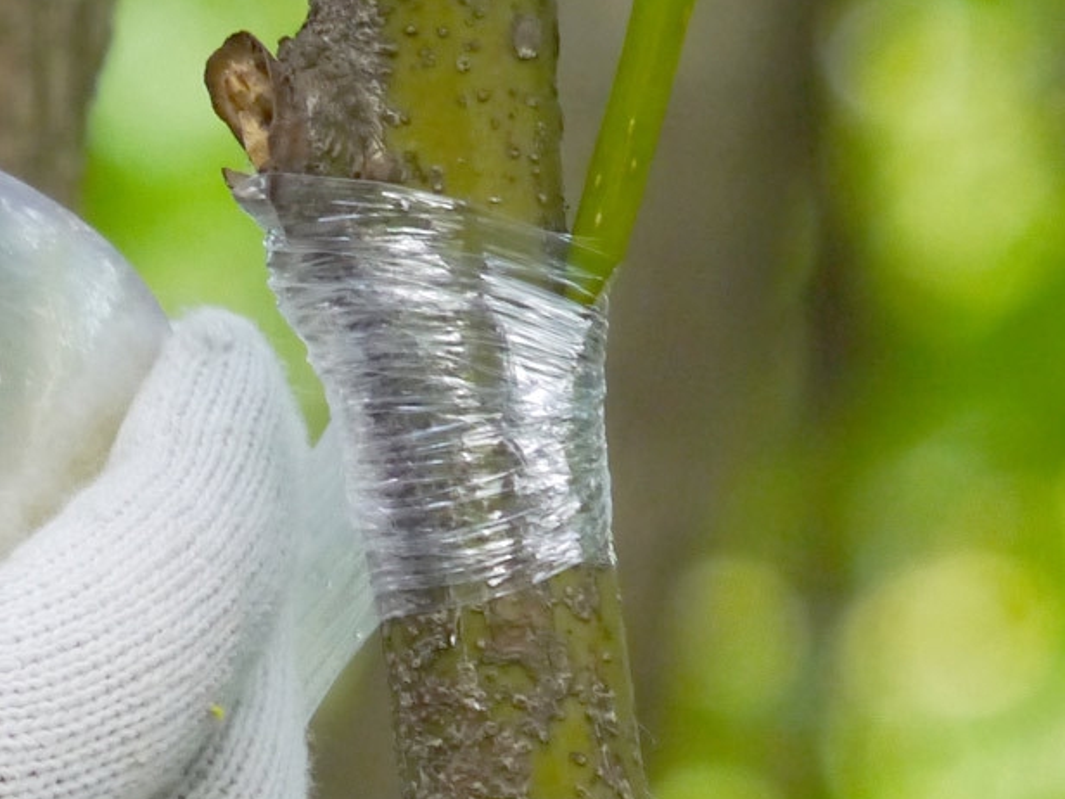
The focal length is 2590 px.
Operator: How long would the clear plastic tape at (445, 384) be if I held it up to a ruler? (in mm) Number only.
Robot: 55
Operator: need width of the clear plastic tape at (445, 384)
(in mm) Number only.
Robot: 36
